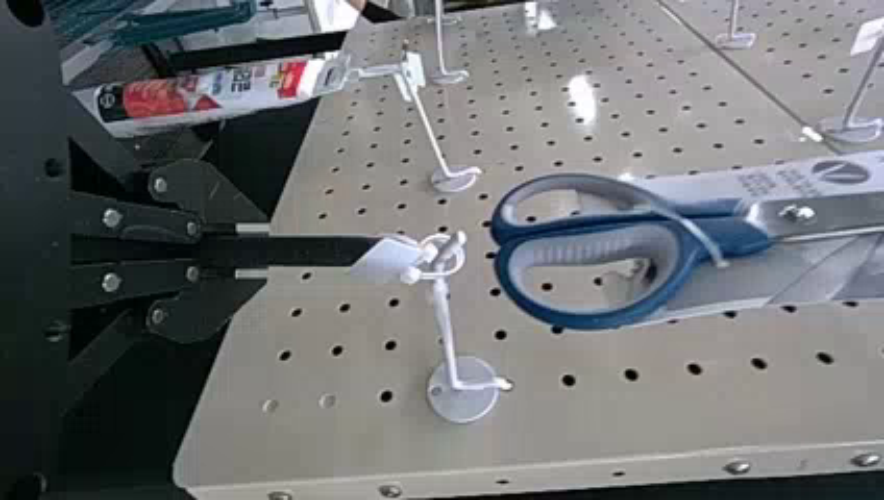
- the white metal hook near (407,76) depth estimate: 28.5 cm
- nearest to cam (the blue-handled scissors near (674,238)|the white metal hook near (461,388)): the blue-handled scissors
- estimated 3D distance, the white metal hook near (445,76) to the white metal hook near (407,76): 19.0 cm
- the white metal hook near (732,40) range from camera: 44.0 cm
